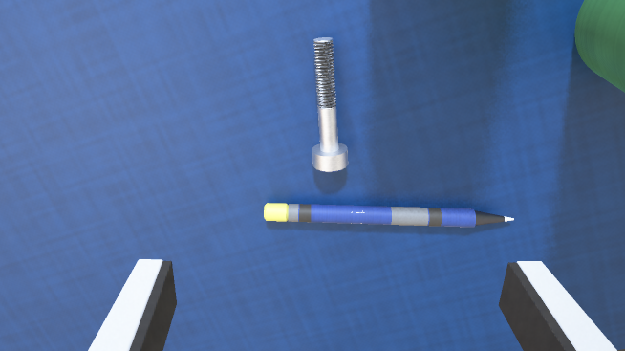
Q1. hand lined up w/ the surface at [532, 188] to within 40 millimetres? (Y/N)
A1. N

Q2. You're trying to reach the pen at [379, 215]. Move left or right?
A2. right

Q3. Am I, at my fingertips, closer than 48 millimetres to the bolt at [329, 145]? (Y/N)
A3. N

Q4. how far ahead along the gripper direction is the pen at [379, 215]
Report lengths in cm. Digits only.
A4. 10.1

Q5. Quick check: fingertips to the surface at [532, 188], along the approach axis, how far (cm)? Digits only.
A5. 10.5

